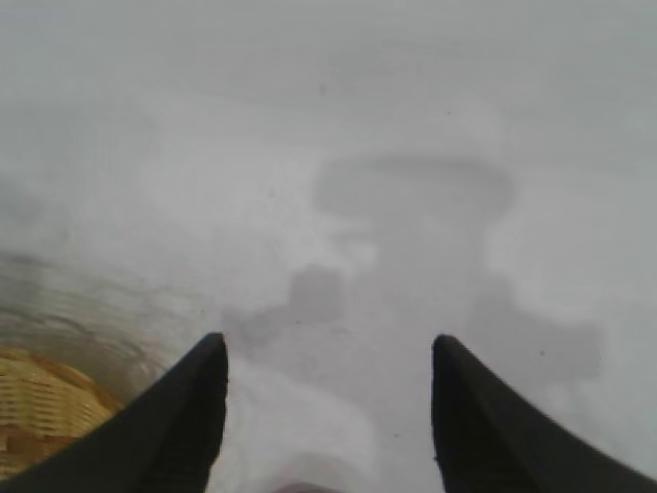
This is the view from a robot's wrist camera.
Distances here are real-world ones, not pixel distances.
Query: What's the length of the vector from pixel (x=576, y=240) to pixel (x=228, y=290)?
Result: 0.149m
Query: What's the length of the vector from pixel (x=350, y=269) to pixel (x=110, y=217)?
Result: 0.115m
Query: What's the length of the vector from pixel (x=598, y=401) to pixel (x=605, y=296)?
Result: 0.042m
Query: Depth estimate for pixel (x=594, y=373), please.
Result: 0.213m
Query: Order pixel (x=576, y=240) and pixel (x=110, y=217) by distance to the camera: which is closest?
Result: pixel (x=576, y=240)
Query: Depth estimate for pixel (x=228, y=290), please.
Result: 0.237m
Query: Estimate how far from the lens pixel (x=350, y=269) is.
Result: 0.228m
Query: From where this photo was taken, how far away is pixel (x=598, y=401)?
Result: 0.213m
